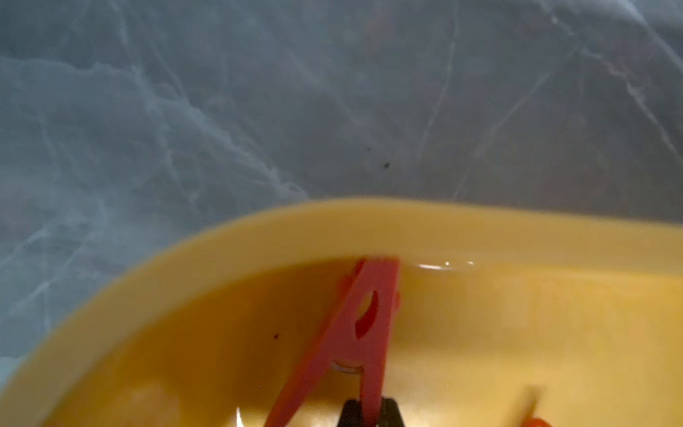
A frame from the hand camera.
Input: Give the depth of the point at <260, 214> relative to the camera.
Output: Somewhere near 10.2 cm.
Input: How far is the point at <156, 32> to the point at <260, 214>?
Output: approx 5.3 cm
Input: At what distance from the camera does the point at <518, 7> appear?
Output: Looks like 9.8 cm.
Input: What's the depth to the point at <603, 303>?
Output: The camera is 9.7 cm from the point at <603, 303>.
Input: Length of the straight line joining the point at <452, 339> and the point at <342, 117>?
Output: Close to 7.1 cm.
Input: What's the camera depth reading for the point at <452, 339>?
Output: It's roughly 9.8 cm from the lens.
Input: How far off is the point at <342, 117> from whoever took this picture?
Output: Looks like 10.0 cm.
